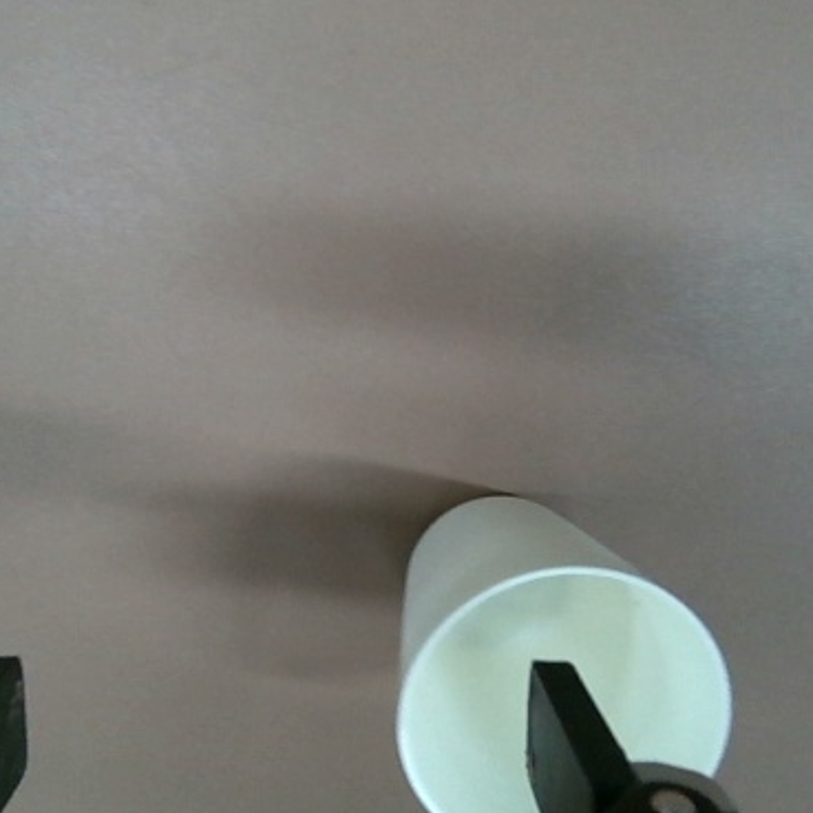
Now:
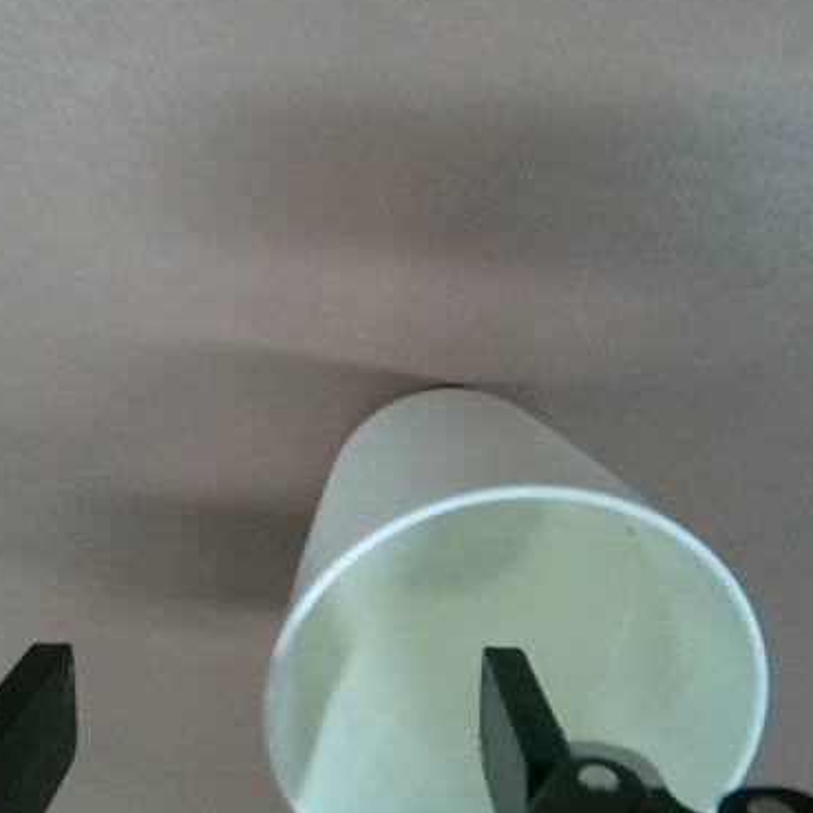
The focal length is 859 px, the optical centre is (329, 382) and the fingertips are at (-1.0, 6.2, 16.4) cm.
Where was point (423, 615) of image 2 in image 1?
[479, 665]
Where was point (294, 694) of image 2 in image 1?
[411, 732]
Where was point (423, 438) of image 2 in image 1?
[482, 534]
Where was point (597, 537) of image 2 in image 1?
[613, 609]
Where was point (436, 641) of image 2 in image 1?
[491, 685]
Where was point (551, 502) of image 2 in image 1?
[580, 578]
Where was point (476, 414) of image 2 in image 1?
[517, 514]
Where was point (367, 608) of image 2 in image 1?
[441, 664]
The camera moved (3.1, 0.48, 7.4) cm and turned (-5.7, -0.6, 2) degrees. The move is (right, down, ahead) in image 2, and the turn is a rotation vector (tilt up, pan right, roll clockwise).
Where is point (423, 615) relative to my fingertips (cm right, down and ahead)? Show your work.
In image 1: (479, 665)
Lens distortion: small
Corrected for the turn = (479, 665) rotated by (5.7, 0.6, -2) degrees = (492, 568)
Parallax in x = 492 - 423 = 69 px
Pixels from centre = 492 - 329 = 163 px
Depth = (focal length × move right - pixels from centre × move ahead) / parallax = (859 × 3.1 - 163 × 7.4) / 69 = (2662.9 - 1206.2) / 69 = 1456.7 / 69 = 21.1 cm
Right of the camera = (x - centre x) × depth / focal length = (423 - 329) × 21.1 / 859 = 2.3 cm
Down from the camera = (y - centre y) × depth / focal length = (615 - 382) × 21.1 / 859 = 5.7 cm
From the fingertips = (right, down, depth) - fingertips = (2.3, 5.7, 21.1) - (-1.0, 6.2, 16.4) = (3.3, -0.5, 4.7) cm
Between the fingers? no
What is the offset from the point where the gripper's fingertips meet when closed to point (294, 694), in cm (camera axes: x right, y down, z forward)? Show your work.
In image 1: (411, 732)
Lens distortion: small
Corrected for the turn = (411, 732) rotated by (5.7, 0.6, -2) degrees = (427, 633)
Parallax in x = 427 - 294 = 133 px
Pixels from centre = 427 - 329 = 98 px
Depth = (focal length × move right - pixels from centre × move ahead) / parallax = (859 × 3.1 - 98 × 7.4) / 133 = (2662.9 - 725.2) / 133 = 1937.7 / 133 = 14.6 cm
Right of the camera = (x - centre x) × depth / focal length = (294 - 329) × 14.6 / 859 = -0.6 cm
Down from the camera = (y - centre y) × depth / focal length = (694 - 382) × 14.6 / 859 = 5.3 cm
From the fingertips = (right, down, depth) - fingertips = (-0.6, 5.3, 14.6) - (-1.0, 6.2, 16.4) = (0.4, -0.9, -1.8) cm
Between the fingers? maybe
